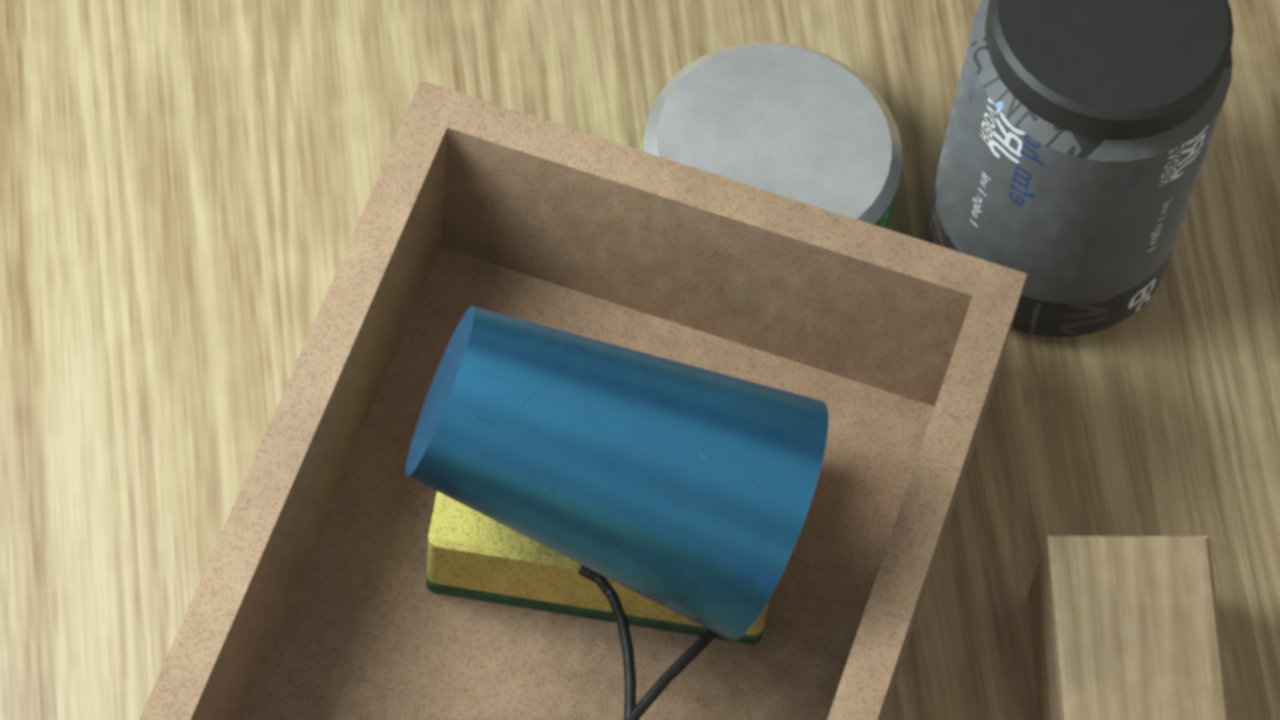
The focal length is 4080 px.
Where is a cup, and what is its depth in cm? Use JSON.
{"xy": [625, 462], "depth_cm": 117.4}
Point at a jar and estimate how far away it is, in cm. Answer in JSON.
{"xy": [1080, 148], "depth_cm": 124.1}
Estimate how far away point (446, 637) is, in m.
1.27
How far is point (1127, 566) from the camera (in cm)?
125.1
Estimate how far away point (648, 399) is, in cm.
118.1
